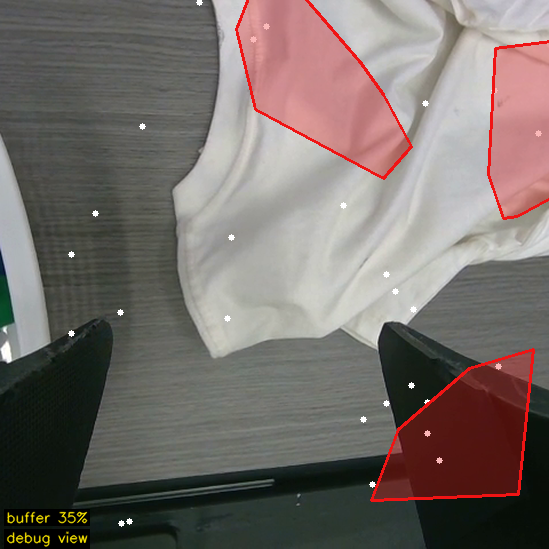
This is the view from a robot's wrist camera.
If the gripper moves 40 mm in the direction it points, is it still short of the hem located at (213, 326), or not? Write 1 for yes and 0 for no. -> 1
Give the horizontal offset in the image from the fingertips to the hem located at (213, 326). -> Left 23 mm
